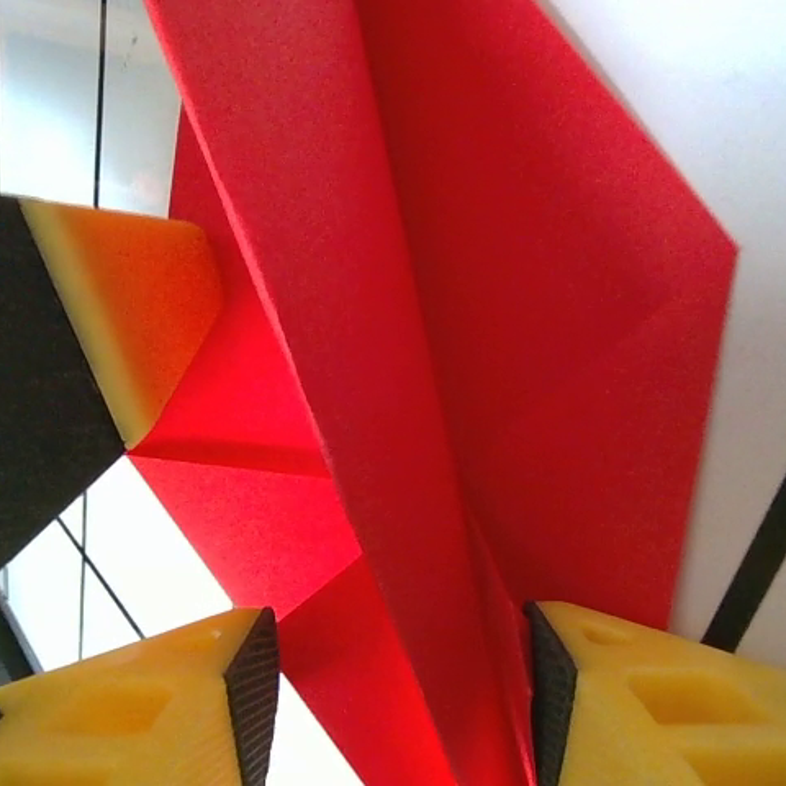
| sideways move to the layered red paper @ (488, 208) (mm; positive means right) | 13 |
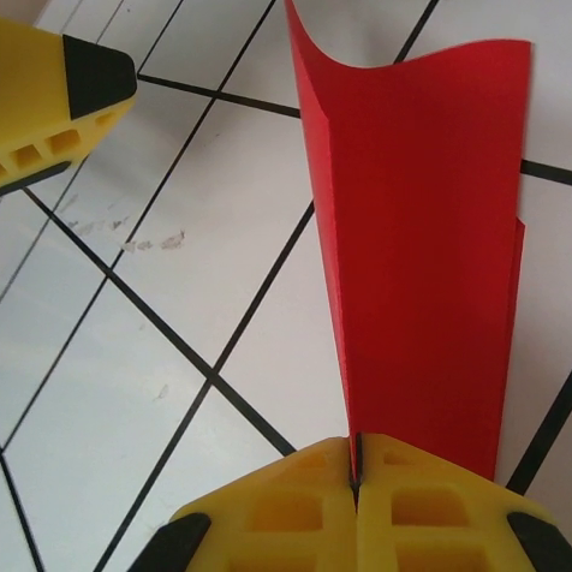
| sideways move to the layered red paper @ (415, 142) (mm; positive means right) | 18 |
